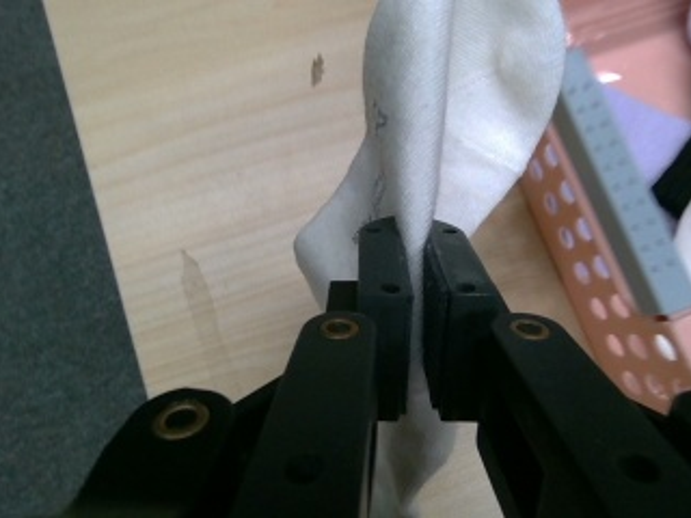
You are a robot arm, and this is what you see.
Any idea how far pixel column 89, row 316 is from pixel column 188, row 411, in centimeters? Approx. 90.4cm
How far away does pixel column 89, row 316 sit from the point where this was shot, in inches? Approx. 33.7in
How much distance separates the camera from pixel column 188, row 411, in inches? Approx. 2.5in
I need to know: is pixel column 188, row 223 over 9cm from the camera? Yep
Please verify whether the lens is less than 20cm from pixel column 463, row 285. Yep
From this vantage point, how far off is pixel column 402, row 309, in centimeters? Approx. 8.3cm
